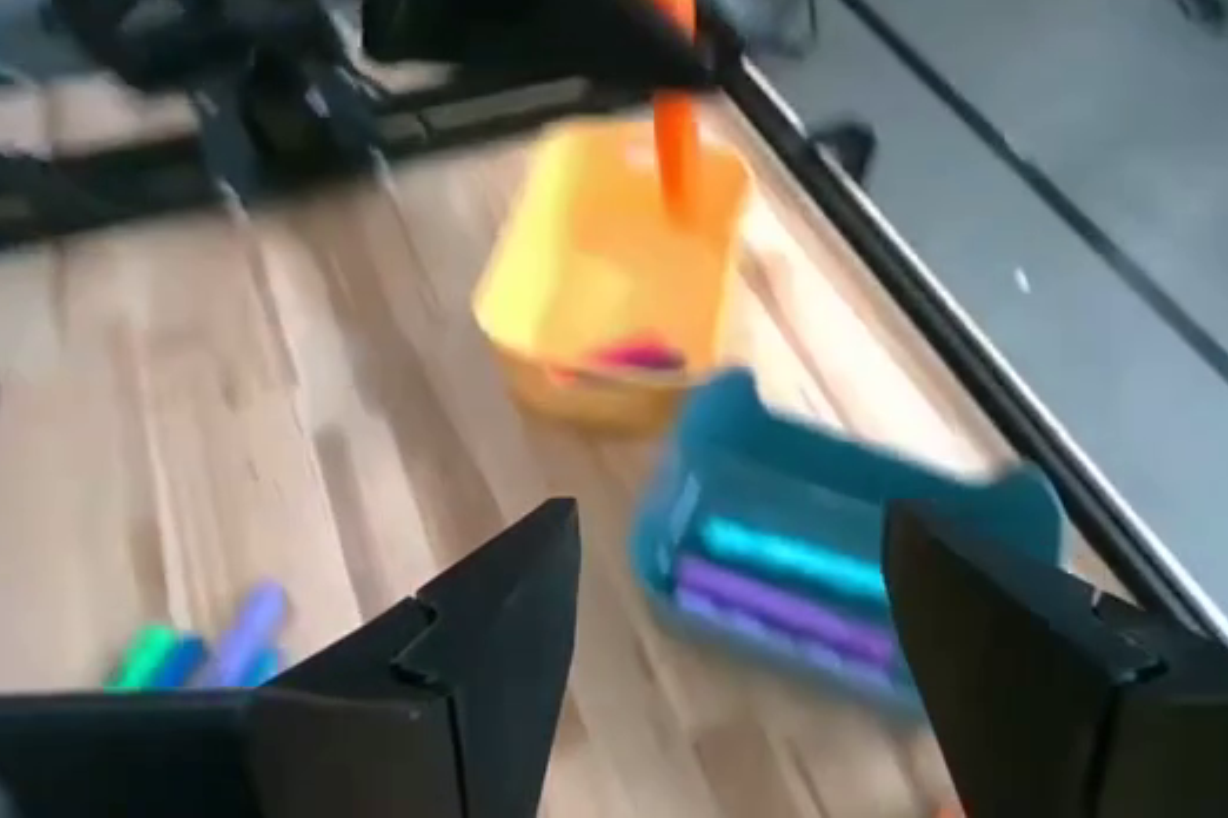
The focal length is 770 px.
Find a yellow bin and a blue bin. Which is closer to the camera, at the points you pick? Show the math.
Yellow bin: pixel (603, 276), depth ≈ 54.9 cm
Blue bin: pixel (765, 497), depth ≈ 45.7 cm
Comparison: 45.7 < 54.9
Closer to the camera: blue bin
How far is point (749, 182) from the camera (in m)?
0.513
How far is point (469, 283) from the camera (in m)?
0.537
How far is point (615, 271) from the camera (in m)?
0.552
